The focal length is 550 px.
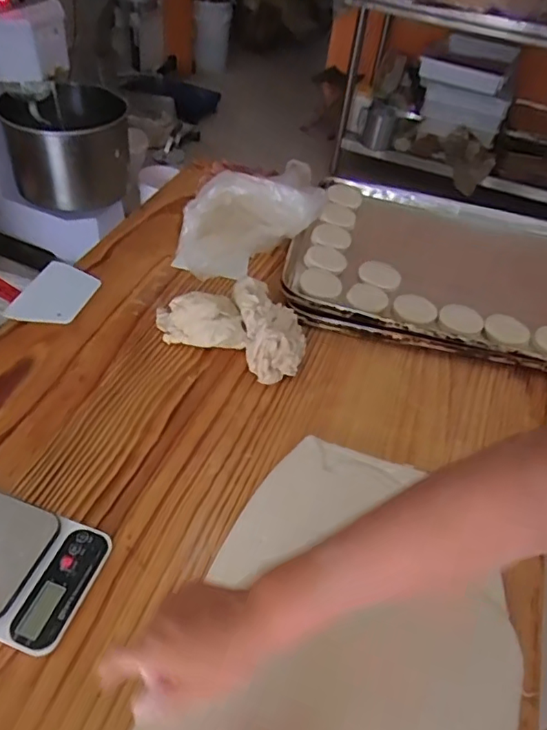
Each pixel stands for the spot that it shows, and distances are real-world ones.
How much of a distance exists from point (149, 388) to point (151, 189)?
1038mm

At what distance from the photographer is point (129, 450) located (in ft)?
2.19

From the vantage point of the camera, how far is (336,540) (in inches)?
14.85

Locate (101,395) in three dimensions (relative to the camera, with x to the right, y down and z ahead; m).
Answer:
(-0.225, 0.041, 0.714)

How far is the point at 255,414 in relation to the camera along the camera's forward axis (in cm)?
72.5

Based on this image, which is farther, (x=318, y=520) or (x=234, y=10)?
(x=234, y=10)

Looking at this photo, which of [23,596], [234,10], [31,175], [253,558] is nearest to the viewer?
[23,596]

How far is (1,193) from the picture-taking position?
5.015 ft

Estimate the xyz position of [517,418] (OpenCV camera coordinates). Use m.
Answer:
(0.299, 0.067, 0.686)

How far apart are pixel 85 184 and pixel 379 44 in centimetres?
77.5

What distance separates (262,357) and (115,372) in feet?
0.66

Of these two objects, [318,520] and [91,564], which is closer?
[91,564]

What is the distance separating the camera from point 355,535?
373 millimetres

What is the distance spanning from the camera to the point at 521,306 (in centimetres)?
93.5

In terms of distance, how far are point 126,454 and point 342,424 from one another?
0.28m

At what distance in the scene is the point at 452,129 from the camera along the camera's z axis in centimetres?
132.4

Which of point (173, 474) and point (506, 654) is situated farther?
point (173, 474)

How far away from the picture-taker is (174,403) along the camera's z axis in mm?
722

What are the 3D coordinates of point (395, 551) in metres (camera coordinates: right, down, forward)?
(0.081, 0.125, 0.365)

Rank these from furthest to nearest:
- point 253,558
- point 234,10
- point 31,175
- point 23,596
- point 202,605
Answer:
point 234,10
point 31,175
point 253,558
point 23,596
point 202,605

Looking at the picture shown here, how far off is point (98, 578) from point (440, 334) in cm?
55.0

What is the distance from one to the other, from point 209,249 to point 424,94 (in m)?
0.69

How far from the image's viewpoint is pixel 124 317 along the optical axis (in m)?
0.81
